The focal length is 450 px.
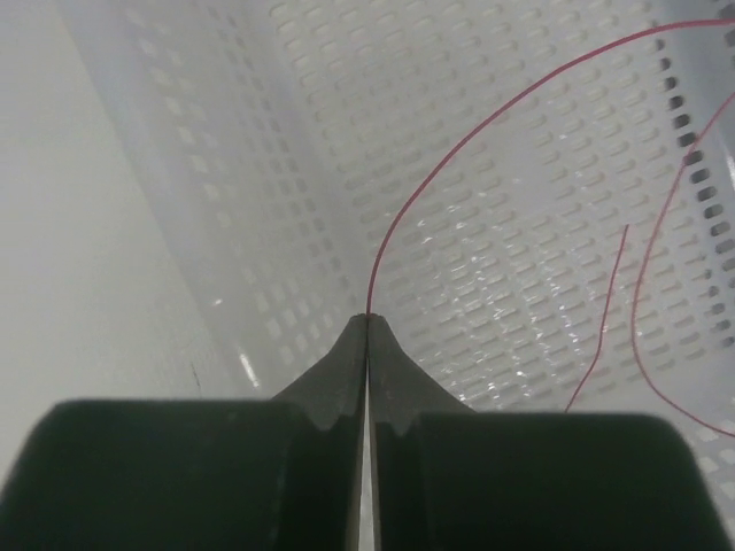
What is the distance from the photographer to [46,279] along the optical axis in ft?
0.940

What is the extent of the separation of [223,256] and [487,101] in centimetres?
16.5

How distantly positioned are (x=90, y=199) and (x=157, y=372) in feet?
0.386

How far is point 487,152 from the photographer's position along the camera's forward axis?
0.825 feet

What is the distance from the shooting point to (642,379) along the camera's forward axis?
0.838 feet

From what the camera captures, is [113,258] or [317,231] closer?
[317,231]

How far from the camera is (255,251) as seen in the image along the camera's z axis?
21.5 cm

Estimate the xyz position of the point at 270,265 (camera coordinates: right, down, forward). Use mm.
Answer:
(-49, -4, 220)

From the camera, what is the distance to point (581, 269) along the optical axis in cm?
25.4

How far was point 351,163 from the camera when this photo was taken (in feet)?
0.838

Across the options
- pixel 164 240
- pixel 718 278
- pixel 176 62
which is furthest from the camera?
pixel 164 240

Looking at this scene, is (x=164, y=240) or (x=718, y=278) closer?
(x=718, y=278)

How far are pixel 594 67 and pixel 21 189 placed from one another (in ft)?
1.153

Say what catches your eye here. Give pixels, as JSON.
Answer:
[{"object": "separate thin red wire", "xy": [379, 258]}]

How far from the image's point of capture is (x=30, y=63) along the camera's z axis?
0.274 m

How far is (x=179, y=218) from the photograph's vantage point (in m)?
0.180

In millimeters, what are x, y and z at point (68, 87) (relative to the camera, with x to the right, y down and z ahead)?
(-186, -115, 275)

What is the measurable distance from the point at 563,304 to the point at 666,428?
23.7 centimetres
